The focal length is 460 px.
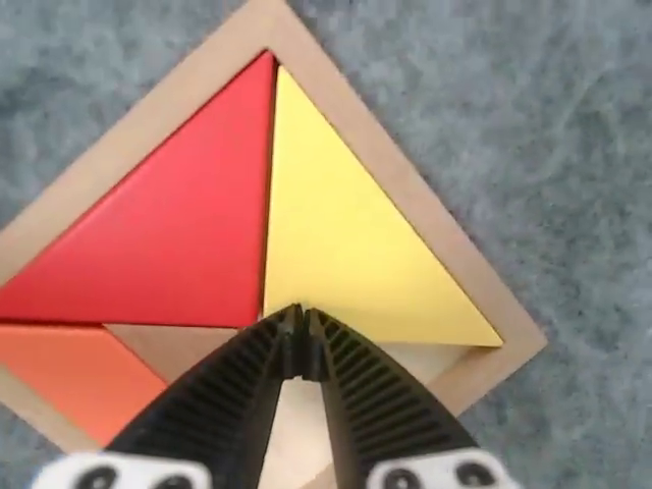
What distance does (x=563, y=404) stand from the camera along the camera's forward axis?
0.499ft

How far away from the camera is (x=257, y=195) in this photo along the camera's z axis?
12.4 centimetres

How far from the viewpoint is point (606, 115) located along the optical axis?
13.3 cm

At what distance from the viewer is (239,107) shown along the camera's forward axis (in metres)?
0.118

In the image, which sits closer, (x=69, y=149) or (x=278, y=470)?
(x=69, y=149)

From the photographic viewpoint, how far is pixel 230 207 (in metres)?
0.125

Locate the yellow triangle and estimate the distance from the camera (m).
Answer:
(346,245), 0.131 m

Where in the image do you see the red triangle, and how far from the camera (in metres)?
(173, 234), 0.125 metres

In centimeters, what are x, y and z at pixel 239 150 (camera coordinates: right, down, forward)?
(-2.1, -2.3, 12.1)

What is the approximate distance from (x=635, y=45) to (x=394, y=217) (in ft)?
0.268

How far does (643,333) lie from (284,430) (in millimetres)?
119

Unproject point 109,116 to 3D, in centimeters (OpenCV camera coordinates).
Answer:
(-5.4, -3.1, 11.9)

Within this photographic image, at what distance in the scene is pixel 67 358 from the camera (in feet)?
0.421

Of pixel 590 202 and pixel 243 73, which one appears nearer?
pixel 243 73

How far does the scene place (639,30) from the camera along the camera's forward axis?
0.127 meters

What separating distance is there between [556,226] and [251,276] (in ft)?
0.299

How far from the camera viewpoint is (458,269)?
0.436 feet

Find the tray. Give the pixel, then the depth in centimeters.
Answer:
(408, 194), 12.6 centimeters

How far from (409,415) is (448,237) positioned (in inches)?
2.27
